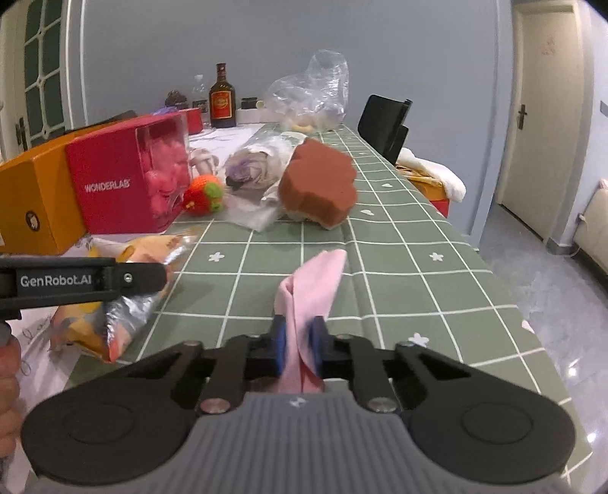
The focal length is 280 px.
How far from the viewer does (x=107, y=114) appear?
0.997 m

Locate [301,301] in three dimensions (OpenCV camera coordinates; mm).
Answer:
(1, 25, 151)

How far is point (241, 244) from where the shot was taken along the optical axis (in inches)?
10.00

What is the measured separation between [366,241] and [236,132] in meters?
0.711

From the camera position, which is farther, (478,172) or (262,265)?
(478,172)

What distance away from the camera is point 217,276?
0.704ft

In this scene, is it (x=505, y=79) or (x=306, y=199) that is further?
(x=505, y=79)

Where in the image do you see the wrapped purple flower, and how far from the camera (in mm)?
(249, 169), 325 mm

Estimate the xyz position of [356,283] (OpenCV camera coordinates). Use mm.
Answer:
(41, 20, 206)

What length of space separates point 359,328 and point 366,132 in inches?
31.85

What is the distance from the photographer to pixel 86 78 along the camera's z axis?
34.38 inches

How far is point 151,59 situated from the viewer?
0.883 meters

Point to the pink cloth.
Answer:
(309, 293)

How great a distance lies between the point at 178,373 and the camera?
0.219 ft

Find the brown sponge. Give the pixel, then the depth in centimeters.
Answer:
[317, 188], 25.2 centimeters

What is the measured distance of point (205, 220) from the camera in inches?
11.58

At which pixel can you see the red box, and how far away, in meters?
[114, 186], 0.243 meters

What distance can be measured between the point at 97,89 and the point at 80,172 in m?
1.224

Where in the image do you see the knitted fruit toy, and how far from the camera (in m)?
(203, 196), 0.289 m

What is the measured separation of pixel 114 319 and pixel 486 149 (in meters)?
1.553

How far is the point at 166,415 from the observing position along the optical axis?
0.047 metres
